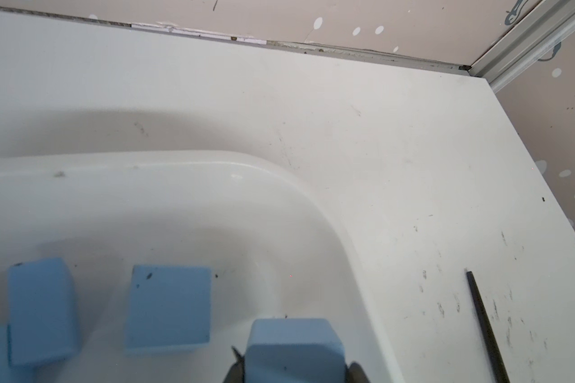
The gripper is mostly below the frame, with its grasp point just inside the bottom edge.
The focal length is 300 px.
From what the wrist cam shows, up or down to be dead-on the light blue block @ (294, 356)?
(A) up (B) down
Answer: (A)
